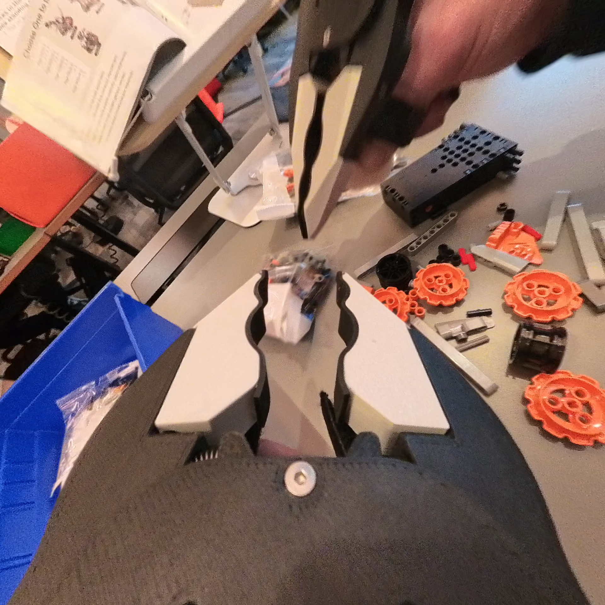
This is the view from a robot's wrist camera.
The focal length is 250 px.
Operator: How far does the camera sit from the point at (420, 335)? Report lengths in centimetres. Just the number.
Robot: 9.0
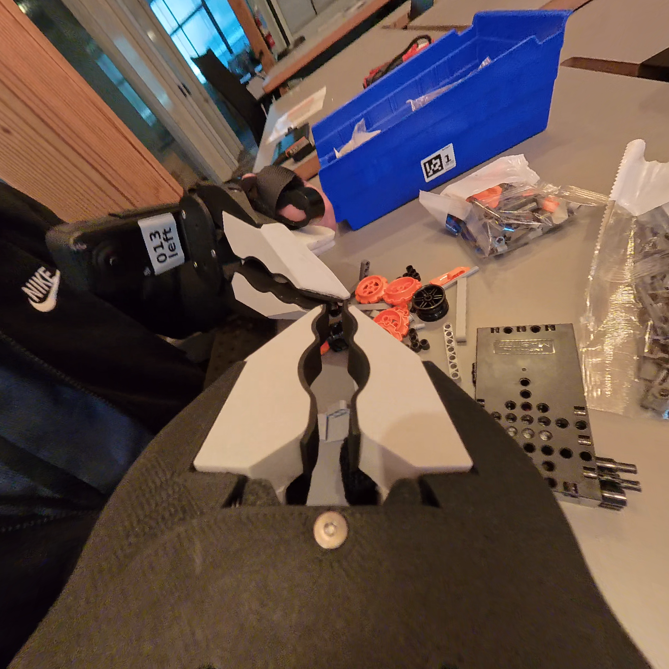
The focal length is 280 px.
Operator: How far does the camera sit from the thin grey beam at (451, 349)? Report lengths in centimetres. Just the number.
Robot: 24.0
